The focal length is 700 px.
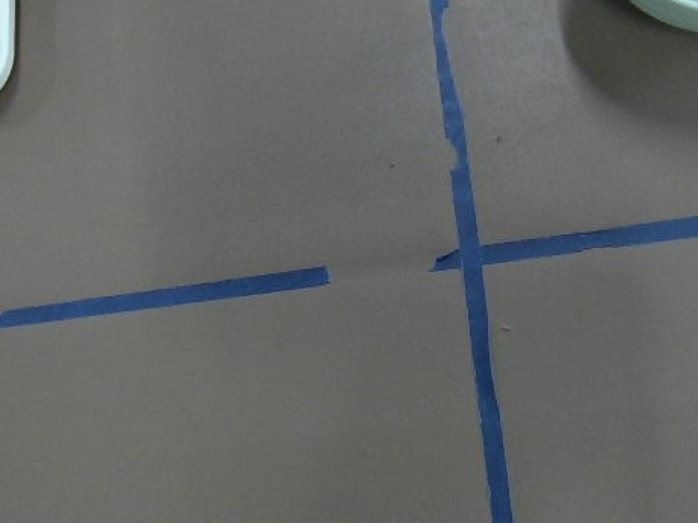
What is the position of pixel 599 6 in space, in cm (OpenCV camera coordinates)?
(12.5, -12.7, 35.6)

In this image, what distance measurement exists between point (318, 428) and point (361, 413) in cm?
2.3

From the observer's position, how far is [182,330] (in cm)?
36.5

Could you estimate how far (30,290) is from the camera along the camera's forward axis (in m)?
0.384

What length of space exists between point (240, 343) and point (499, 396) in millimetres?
132

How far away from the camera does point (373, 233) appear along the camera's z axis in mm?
356

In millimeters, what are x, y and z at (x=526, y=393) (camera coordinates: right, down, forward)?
(84, 63, 330)

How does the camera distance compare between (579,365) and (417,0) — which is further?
(417,0)

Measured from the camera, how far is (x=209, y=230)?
37.2 cm

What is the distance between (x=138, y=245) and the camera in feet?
1.238

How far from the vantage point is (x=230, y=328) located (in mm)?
361

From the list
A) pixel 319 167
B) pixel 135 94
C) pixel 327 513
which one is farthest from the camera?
pixel 135 94

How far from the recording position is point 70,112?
39.8cm

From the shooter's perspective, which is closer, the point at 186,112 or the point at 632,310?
the point at 632,310

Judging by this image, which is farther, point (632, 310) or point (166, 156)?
point (166, 156)

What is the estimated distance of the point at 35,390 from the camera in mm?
374

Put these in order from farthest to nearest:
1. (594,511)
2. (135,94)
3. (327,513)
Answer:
(135,94) > (327,513) > (594,511)

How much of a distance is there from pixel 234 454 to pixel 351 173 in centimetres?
15.5

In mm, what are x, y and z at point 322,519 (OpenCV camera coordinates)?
(-13, 126, 337)

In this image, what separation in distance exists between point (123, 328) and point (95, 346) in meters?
0.018

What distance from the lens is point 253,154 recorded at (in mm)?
375

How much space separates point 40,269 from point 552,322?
0.274m

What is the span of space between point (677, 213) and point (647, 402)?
0.090m
